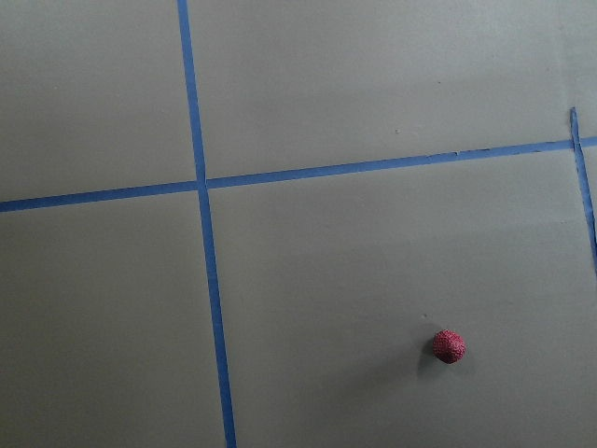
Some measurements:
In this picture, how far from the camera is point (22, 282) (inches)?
About 16.3 inches from the camera.
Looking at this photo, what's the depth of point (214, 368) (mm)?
Looks like 419 millimeters.
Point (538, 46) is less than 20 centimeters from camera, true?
no
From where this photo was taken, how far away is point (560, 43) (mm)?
Approximately 473 millimeters.
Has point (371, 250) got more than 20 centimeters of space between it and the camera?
yes
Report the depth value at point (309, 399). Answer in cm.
42.3 centimeters from the camera.
